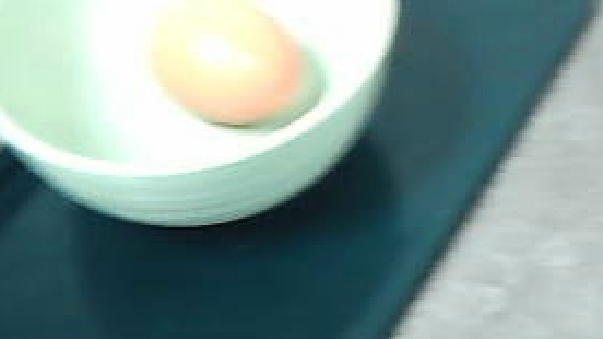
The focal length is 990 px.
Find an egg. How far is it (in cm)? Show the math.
Position in the image: (228, 62)
Edge pixels: (186, 107), (274, 19)
Size in the image = sqrt((274 - 186)**2 + (107 - 19)**2) = 124 px
Physical size ~ 4.2 cm
Depth = focal length * physical size / size in the image = 990 * 4.2 / 124 = 33.5 cm
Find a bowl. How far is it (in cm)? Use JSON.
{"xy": [53, 51], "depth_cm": 33.8}
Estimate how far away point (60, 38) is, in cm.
34.0
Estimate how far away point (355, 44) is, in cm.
32.1
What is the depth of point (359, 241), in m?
0.326
